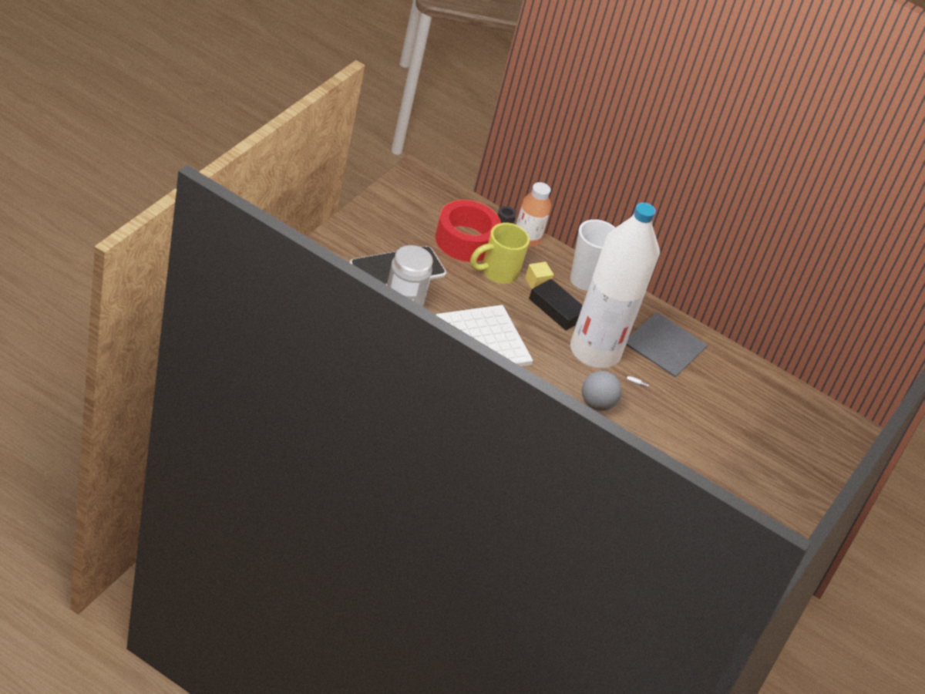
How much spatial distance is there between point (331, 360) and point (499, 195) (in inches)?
46.09

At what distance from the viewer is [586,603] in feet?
8.220

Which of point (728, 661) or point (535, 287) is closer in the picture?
point (728, 661)

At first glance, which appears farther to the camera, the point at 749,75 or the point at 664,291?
the point at 664,291

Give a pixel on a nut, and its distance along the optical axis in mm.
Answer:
[506, 214], 3128 mm

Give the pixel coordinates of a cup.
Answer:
[588,251]

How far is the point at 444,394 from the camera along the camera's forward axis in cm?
243.5

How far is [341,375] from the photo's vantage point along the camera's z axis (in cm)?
253.4

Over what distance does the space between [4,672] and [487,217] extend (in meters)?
1.221

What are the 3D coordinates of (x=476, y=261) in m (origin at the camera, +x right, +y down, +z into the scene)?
(0.025, -0.148, 3.025)

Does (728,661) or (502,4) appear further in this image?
(502,4)

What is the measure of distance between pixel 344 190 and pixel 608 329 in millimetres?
1657

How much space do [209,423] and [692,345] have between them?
82.6cm

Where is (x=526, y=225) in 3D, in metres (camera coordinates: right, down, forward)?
(0.112, -0.211, 3.051)

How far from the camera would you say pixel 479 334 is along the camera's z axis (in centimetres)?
287.6

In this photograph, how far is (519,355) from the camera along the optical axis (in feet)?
9.380

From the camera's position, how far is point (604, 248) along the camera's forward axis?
2766 millimetres

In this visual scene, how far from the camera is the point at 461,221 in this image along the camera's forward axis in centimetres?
307.5

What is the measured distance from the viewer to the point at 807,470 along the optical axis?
9.280ft
